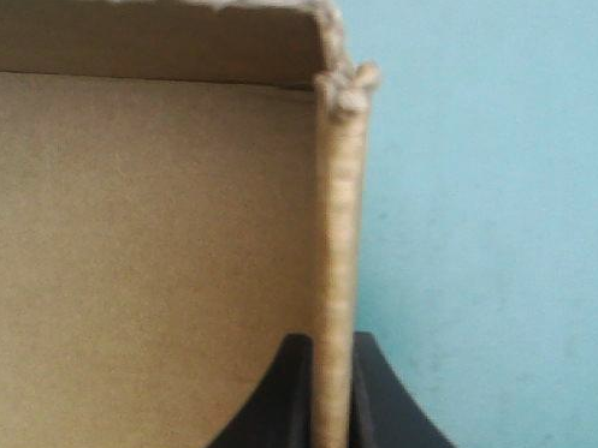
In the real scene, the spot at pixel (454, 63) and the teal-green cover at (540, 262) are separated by 101 mm, point to point.
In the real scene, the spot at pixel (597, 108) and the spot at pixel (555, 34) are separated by 40 mm, point to point.
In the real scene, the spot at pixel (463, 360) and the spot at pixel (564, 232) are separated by 75 mm, point to point.
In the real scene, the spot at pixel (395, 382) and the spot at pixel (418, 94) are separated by 203 mm, point to point.
